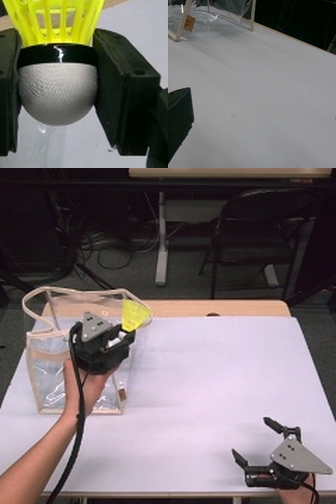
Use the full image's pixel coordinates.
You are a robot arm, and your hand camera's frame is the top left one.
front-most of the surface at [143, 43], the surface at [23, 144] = The surface at [23, 144].
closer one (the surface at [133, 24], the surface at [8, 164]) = The surface at [8, 164].
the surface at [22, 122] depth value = 0.33m.
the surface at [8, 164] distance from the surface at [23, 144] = 0.03m.
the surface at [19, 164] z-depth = 0.30m.
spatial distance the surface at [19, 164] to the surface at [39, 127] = 0.05m.
